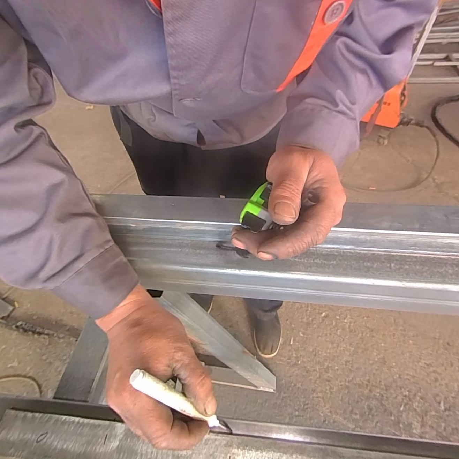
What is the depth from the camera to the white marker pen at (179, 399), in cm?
21.8
